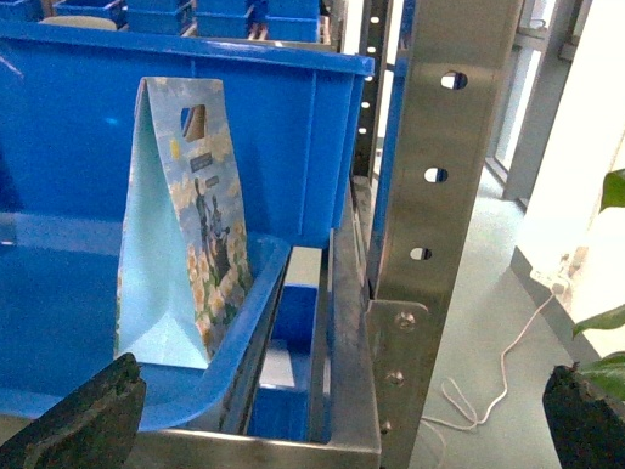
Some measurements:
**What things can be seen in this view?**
There is a blue bin holding a light blue and printed package, a metal post with holes, a white cable on a grey floor, part of a green leaf, and two dark gripper fingers.

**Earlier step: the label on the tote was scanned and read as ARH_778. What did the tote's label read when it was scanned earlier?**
The tote's label read ARH_778.

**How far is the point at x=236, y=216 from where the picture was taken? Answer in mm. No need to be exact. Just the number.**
348

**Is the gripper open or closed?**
It is open.

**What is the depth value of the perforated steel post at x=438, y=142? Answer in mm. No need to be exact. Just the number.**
262

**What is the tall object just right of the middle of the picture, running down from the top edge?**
It is a metal post with a row of round holes in it.

